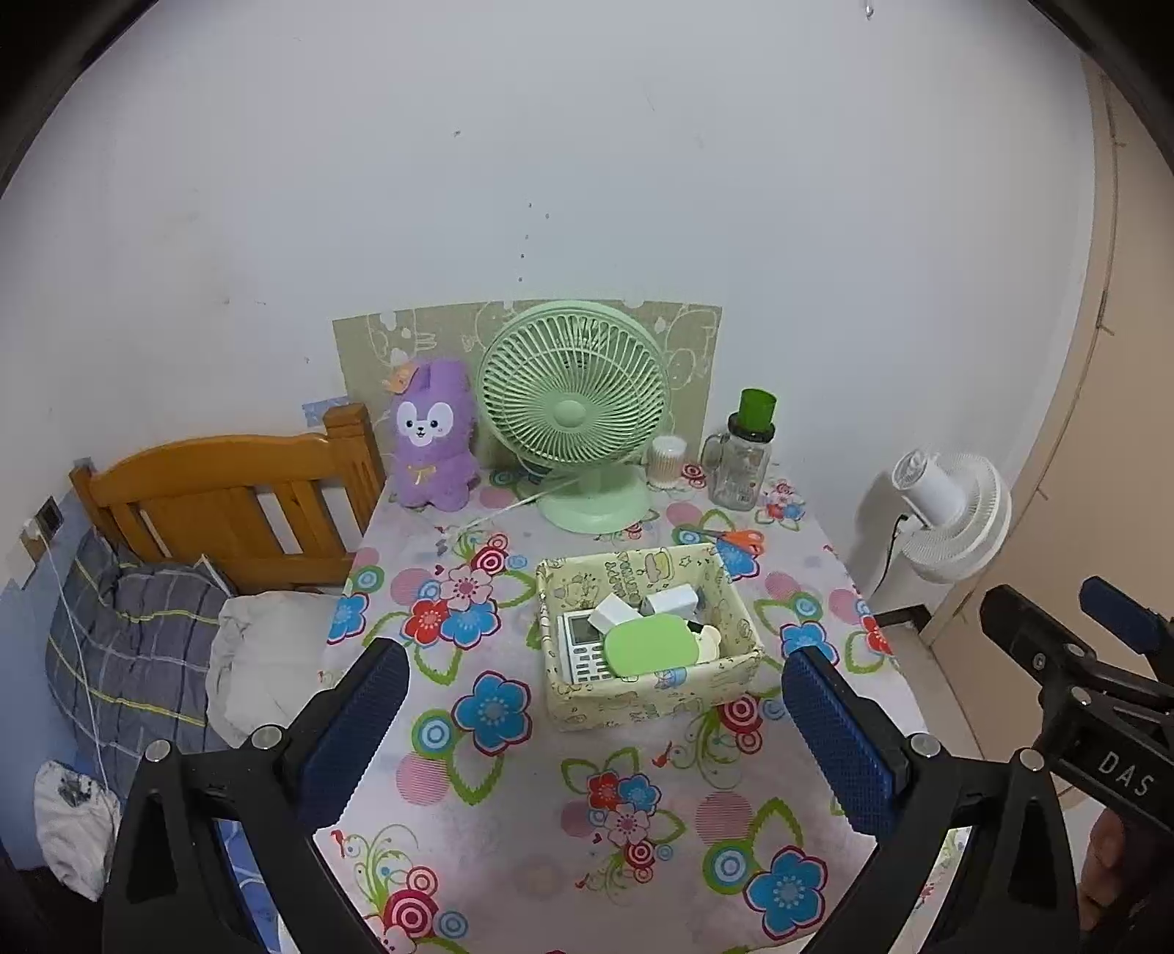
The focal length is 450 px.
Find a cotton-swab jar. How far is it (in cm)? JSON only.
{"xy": [666, 463], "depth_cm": 69.9}
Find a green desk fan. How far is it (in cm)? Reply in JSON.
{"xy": [575, 410], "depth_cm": 46.9}
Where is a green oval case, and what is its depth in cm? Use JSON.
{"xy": [649, 645], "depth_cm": 43.2}
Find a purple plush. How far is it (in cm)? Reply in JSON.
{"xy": [431, 432], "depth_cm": 61.0}
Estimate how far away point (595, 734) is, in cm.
41.3
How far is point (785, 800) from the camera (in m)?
0.346
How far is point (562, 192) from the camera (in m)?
0.493
